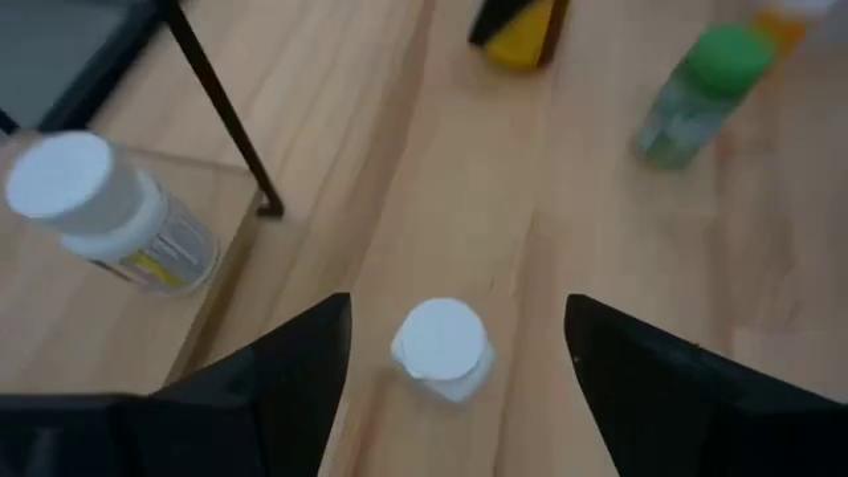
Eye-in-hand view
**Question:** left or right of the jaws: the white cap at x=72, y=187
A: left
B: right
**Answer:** A: left

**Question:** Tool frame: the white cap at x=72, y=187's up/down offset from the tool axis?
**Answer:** up 1.7 centimeters

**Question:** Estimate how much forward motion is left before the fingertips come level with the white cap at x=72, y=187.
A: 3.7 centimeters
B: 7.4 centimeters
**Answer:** B: 7.4 centimeters

